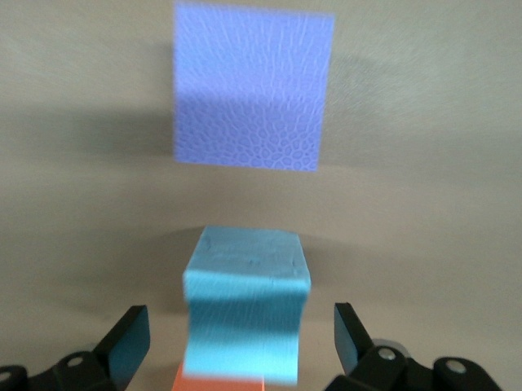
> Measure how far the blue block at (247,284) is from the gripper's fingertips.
The fingertips are 3.7 centimetres from the blue block at (247,284).
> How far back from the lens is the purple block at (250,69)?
It's roughly 11.0 centimetres from the lens.
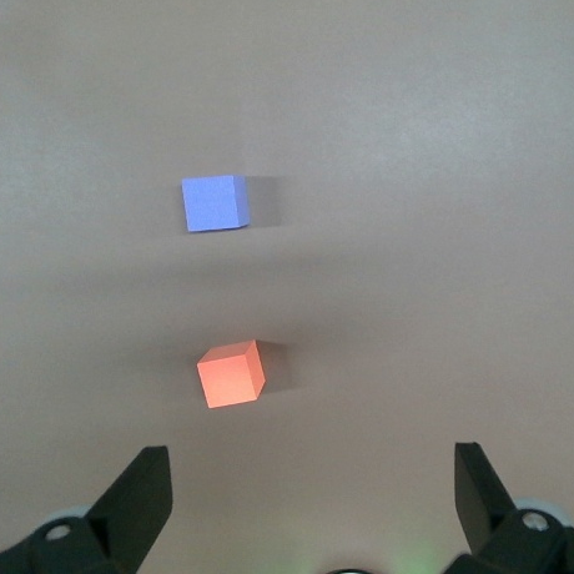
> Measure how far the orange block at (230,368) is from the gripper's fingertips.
The fingertips are 44.3 centimetres from the orange block at (230,368).
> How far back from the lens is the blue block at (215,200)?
It's roughly 54.1 centimetres from the lens.
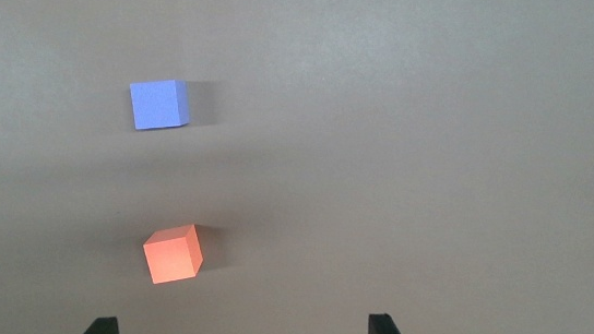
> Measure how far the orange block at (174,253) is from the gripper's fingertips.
The fingertips are 44.4 centimetres from the orange block at (174,253).
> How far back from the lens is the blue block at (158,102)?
It's roughly 54.1 centimetres from the lens.
